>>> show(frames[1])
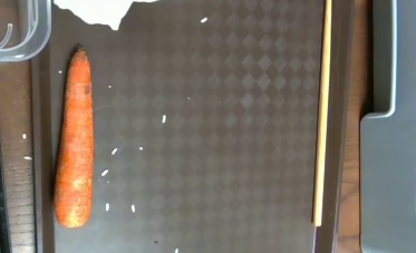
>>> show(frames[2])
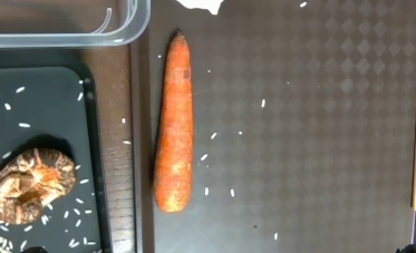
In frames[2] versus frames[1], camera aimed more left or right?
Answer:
left
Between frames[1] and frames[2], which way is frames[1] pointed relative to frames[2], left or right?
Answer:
right
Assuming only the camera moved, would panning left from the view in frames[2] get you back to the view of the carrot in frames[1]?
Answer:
no
